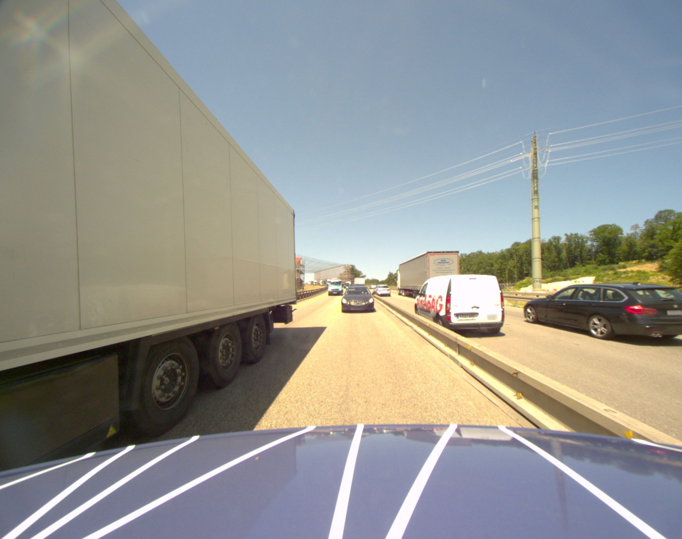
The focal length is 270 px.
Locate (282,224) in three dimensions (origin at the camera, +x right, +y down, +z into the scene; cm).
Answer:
(-154, -118, 760)

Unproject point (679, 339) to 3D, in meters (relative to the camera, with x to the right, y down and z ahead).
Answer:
(6.51, 1.34, 4.72)

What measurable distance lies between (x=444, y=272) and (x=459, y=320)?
14802 mm

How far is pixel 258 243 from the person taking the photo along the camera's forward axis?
5.68 m

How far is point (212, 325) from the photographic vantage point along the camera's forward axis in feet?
12.9

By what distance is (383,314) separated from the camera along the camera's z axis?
1441 centimetres

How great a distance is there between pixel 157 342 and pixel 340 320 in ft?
33.7

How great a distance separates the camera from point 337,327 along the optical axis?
1061 cm

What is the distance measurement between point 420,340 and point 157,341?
6522mm

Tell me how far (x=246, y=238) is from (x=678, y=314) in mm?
8462

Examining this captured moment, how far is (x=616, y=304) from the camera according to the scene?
6251mm

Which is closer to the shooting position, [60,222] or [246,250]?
[60,222]

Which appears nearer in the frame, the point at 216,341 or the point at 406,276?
the point at 216,341

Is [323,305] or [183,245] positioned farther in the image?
[323,305]

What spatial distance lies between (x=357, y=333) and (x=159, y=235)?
7.15 m

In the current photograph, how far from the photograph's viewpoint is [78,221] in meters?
2.16

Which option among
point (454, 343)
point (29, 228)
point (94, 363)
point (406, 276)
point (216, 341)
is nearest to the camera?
point (29, 228)

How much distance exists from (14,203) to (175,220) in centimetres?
147

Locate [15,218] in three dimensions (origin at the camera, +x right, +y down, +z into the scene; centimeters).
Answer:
(-192, -29, 180)

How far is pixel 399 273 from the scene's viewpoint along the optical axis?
1402 inches

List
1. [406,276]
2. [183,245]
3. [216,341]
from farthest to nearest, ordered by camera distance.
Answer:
[406,276] > [216,341] > [183,245]

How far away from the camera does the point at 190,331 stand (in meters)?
3.36

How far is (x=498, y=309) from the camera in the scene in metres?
5.63
